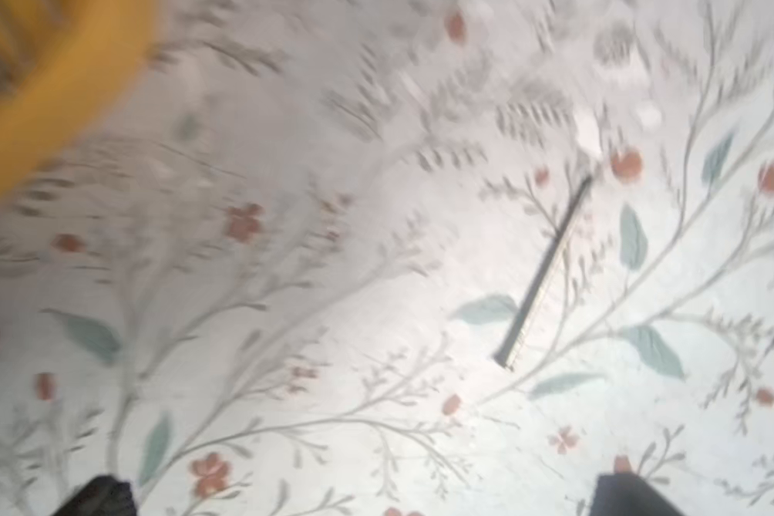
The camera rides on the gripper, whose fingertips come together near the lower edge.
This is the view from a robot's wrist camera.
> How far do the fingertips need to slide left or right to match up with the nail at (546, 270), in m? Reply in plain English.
The arm's lateral step to align the jaws with the nail at (546, 270) is 0.071 m right.
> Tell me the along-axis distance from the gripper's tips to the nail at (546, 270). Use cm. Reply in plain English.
For the fingertips to be even with the nail at (546, 270), the arm must advance 10.1 cm.
